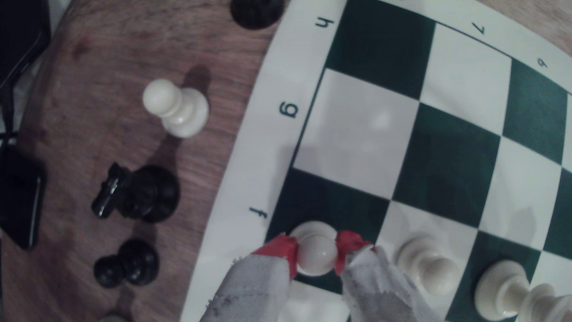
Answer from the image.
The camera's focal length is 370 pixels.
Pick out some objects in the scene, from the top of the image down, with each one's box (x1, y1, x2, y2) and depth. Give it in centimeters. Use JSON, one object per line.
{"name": "green and white chessboard", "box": [182, 0, 572, 322], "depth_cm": 12.9}
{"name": "white chess piece", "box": [143, 79, 209, 138], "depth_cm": 12.3}
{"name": "black chess pawn", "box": [91, 163, 180, 223], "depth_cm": 11.4}
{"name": "white chess piece", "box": [397, 237, 460, 296], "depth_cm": 11.1}
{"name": "black chess pawn", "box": [94, 239, 159, 288], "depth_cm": 11.9}

